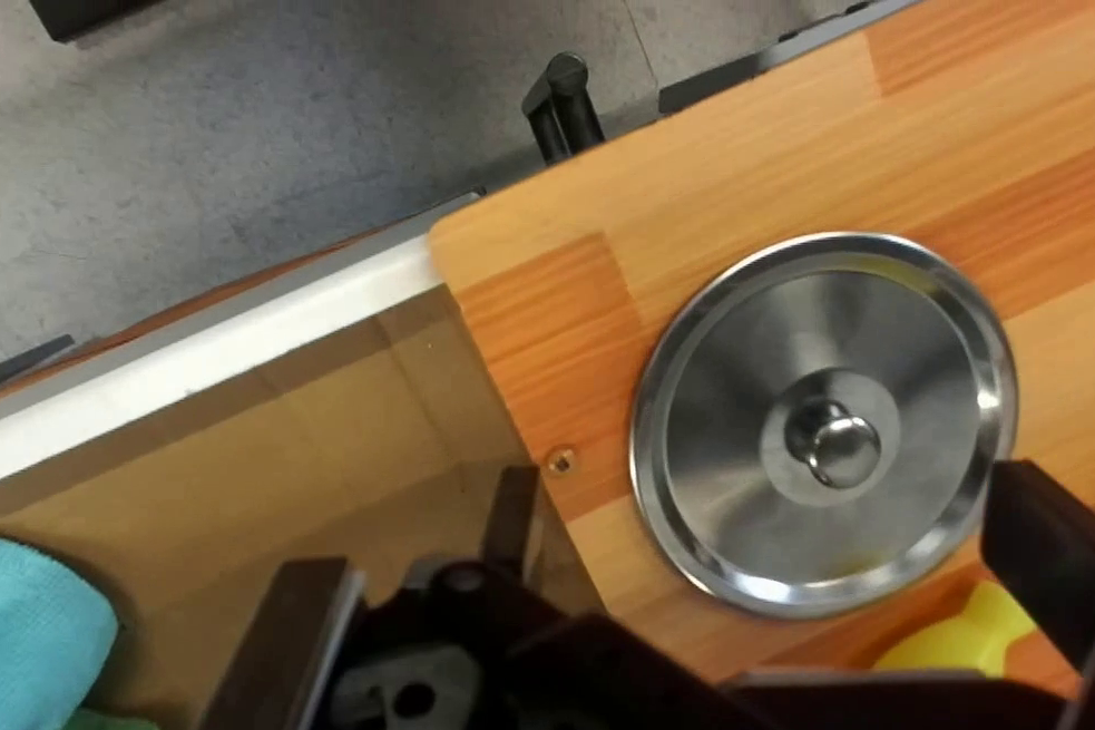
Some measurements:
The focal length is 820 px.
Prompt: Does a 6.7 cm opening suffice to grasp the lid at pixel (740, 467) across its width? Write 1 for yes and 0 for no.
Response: 0

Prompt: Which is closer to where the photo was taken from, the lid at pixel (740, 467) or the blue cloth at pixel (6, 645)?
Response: The lid

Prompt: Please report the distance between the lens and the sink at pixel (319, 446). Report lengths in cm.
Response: Approximately 28.2 cm

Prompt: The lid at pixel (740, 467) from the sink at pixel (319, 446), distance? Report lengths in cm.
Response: Approximately 15.7 cm

